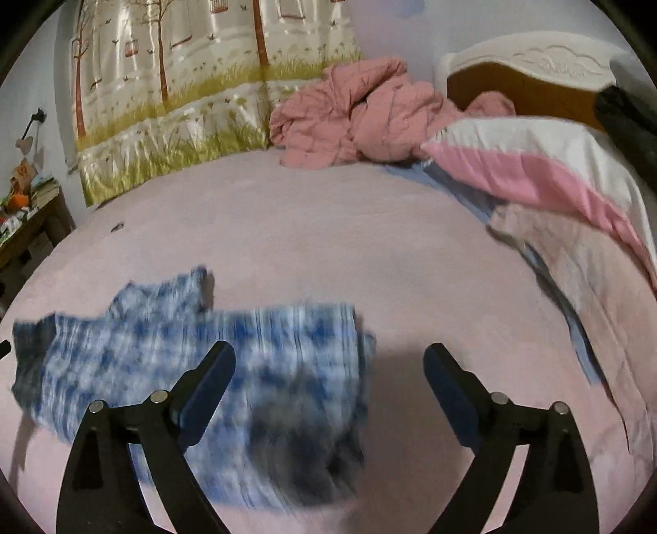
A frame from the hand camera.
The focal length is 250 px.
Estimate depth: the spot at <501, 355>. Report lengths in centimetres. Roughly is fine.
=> Approximately 21 cm.
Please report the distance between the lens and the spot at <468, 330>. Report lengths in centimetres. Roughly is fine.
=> Roughly 24 cm.
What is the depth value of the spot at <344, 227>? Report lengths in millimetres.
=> I'd estimate 432 mm.
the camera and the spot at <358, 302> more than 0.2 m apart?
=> yes
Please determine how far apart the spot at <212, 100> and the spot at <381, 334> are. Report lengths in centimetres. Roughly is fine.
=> It's about 117 cm.
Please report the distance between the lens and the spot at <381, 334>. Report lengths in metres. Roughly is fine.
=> Its depth is about 0.26 m.
